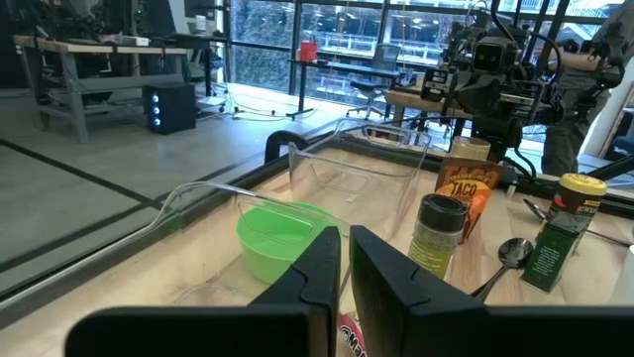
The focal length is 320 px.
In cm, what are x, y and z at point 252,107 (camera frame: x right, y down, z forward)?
(-102.9, -113.9, 495.3)

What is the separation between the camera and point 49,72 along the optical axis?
3.136m

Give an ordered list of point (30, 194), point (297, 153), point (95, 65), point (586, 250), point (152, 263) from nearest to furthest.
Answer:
1. point (152, 263)
2. point (297, 153)
3. point (586, 250)
4. point (30, 194)
5. point (95, 65)

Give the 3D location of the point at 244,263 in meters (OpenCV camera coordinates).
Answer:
(-0.085, 0.093, 0.367)

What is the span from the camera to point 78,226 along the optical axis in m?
1.906

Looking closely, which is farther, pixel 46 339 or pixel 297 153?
pixel 297 153

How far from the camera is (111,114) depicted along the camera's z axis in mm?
4093

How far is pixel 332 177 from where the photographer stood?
16.26 inches

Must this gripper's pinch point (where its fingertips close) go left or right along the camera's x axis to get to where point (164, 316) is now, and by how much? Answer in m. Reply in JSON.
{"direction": "left", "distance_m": 0.027}

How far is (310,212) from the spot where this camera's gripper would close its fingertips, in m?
0.290

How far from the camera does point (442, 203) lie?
1.095ft

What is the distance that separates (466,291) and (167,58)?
4.168 m

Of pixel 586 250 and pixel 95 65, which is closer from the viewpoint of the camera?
pixel 586 250

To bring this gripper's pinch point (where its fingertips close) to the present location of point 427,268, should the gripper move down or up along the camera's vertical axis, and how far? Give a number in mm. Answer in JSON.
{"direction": "down", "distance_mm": 72}

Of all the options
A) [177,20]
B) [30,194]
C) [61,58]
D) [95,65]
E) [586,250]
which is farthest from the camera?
[177,20]

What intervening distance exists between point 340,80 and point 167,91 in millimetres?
2315

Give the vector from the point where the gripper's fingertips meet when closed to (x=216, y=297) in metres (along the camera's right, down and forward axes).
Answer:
(-0.111, 0.096, 0.207)

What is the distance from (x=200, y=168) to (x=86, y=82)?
4.546 ft

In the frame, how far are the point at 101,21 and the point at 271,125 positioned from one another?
6.956 ft

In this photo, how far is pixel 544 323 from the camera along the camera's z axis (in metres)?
0.035

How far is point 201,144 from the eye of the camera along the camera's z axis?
136.65 inches

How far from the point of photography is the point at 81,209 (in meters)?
2.080

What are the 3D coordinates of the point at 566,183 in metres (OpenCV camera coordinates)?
(0.336, 0.003, 0.432)

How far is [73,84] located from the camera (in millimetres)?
2912

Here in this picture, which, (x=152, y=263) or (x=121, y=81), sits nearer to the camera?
(x=152, y=263)

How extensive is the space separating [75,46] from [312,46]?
2.610 m

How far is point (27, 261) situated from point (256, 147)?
222.8 centimetres
